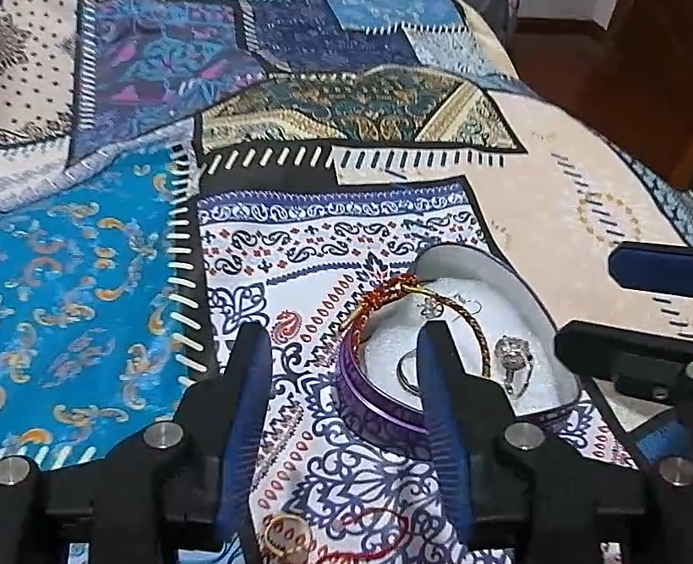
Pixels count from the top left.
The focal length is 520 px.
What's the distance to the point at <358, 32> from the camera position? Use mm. About 613 mm.
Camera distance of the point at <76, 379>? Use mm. About 210 mm.
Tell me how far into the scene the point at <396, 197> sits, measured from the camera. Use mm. About 310 mm.
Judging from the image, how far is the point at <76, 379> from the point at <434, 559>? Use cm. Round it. About 17 cm.
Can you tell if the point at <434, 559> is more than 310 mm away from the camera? No.
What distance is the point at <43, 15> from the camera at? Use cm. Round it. About 47 cm.
